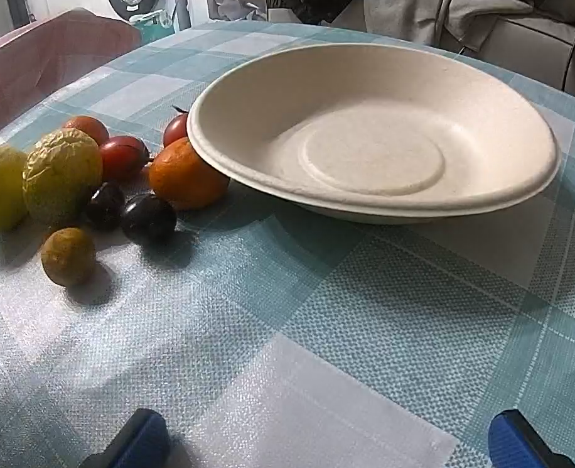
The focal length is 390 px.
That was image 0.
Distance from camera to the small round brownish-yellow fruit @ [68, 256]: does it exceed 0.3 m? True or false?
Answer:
false
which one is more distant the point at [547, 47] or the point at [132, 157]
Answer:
the point at [547, 47]
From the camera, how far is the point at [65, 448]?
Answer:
0.108 m
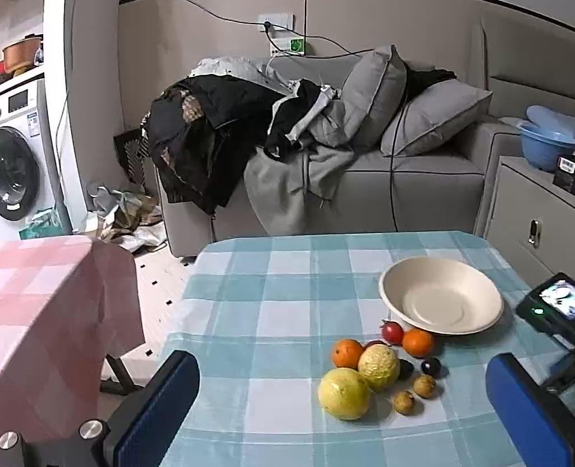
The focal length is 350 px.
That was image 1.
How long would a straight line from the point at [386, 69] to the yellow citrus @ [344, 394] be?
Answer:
1.207 m
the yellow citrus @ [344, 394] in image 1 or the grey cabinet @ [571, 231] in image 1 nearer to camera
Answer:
the yellow citrus
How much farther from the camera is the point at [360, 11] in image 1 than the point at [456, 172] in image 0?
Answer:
1.358 m
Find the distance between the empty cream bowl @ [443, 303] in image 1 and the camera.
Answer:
0.487 m
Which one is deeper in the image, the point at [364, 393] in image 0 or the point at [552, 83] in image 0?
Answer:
the point at [552, 83] in image 0
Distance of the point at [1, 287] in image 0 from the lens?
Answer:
0.169 m
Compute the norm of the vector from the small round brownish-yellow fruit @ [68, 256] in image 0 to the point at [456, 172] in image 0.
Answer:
0.195 m
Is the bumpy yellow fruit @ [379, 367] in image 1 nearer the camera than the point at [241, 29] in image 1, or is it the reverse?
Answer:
the bumpy yellow fruit @ [379, 367] in image 1
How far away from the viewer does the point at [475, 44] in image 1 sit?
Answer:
1.550 m
